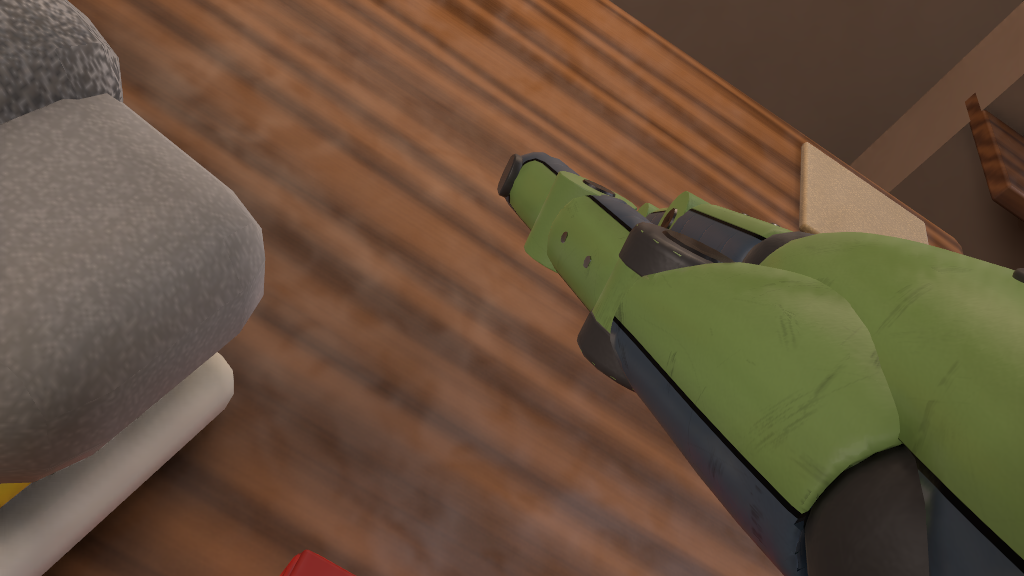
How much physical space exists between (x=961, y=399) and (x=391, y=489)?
373mm

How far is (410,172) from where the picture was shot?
1.897ft

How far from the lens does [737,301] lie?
0.101 metres

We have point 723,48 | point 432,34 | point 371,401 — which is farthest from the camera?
point 723,48

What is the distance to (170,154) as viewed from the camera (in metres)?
0.280

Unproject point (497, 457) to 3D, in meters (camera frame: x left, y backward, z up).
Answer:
(0.008, -0.464, -0.094)

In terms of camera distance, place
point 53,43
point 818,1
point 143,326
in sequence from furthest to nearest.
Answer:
point 818,1 > point 53,43 > point 143,326

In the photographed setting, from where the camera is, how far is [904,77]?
1.553 m

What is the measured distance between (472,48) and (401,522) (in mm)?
446

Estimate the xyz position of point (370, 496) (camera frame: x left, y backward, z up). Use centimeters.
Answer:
(7.0, -41.2, -10.3)

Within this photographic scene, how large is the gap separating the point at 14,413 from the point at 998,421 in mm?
228

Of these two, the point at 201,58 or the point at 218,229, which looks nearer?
the point at 218,229

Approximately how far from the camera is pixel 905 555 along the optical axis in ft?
0.234

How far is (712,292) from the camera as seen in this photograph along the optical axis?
10.5 cm

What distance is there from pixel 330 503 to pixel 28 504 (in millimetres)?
133

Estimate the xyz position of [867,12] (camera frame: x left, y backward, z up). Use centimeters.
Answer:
(-63.9, -150.2, 49.5)

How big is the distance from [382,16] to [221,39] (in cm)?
15.5

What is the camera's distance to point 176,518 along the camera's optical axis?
0.361m

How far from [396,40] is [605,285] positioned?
588mm

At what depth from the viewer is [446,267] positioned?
537 mm

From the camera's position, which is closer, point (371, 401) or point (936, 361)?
point (936, 361)

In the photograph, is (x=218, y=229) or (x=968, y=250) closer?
(x=218, y=229)

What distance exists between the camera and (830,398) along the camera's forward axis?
8.3cm
